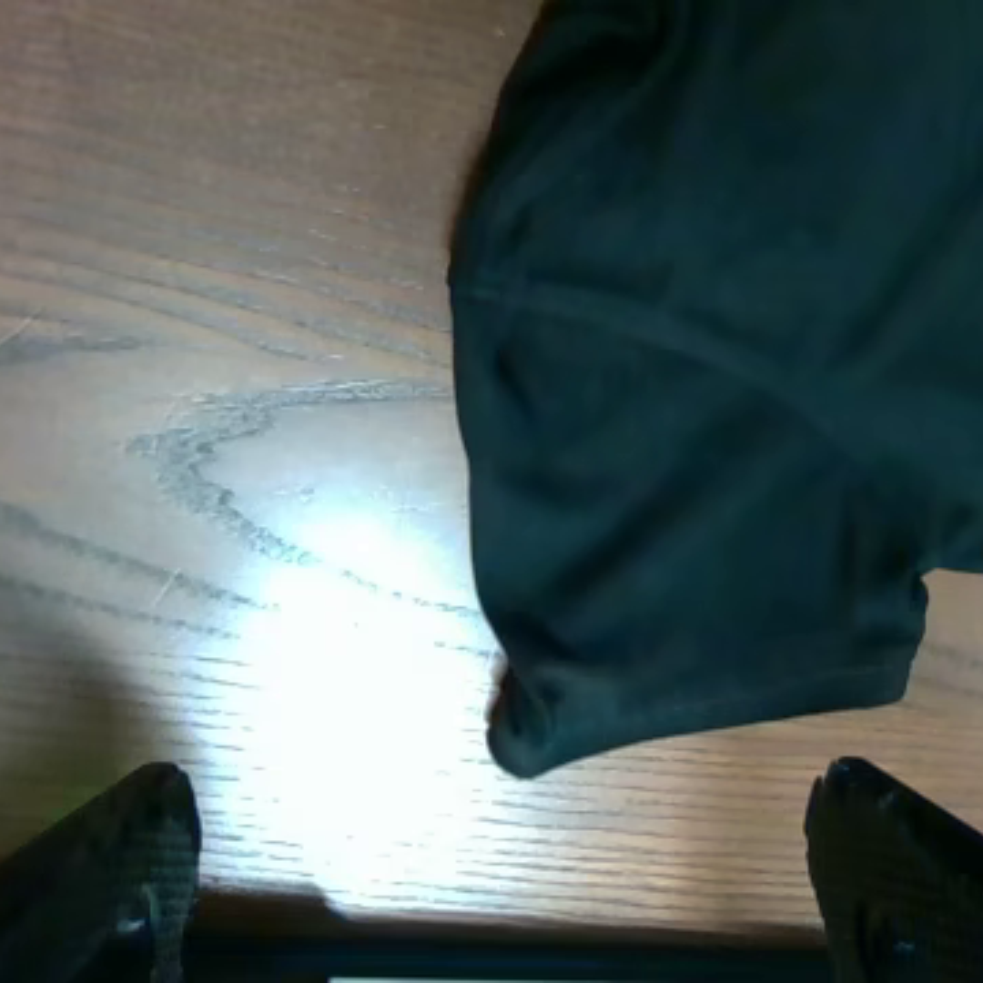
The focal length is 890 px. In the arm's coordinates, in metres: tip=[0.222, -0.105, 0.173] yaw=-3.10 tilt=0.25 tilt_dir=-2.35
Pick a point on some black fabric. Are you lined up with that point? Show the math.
Black fabric: pixel (916, 260)
Spot straight below the gripper: (392, 433)
Error right in the image ≈ 0.166 m
Error up in the image ≈ 0.052 m
Image right, in the arm's axes = (cos(yaw), sin(yaw)) = (cos(-3.10), sin(-3.10)) = (-0.999, -0.042)
Image up, in the arm's axes = (-sin(yaw), cos(yaw)) = (0.042, -0.999)
Move = error right * image right + error up * image up = 0.166 * (-0.999, -0.042) + 0.052 * (0.042, -0.999) = (-0.164, -0.059) m
New position = tip + move = (0.222, -0.105) + (-0.164, -0.059) = (0.058, -0.164) m
Distance to move = sqrt((-0.164)^2 + (-0.059)^2) = 0.174 m
Lined up (within 0.02 m)? 0.174 >= 0.02, so no
